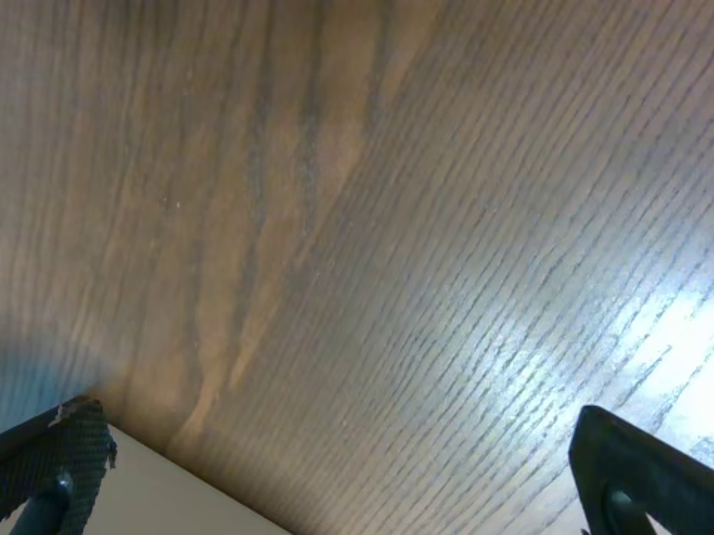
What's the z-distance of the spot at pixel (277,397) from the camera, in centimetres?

Roughly 23.6 centimetres.

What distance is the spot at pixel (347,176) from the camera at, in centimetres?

Estimated at 19.1 centimetres.

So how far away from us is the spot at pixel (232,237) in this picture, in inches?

8.3 inches.

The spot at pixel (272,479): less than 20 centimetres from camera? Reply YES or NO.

NO

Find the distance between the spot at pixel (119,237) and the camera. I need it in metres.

0.220 metres or so.

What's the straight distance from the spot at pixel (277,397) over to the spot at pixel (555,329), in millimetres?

That's roughly 131 millimetres.

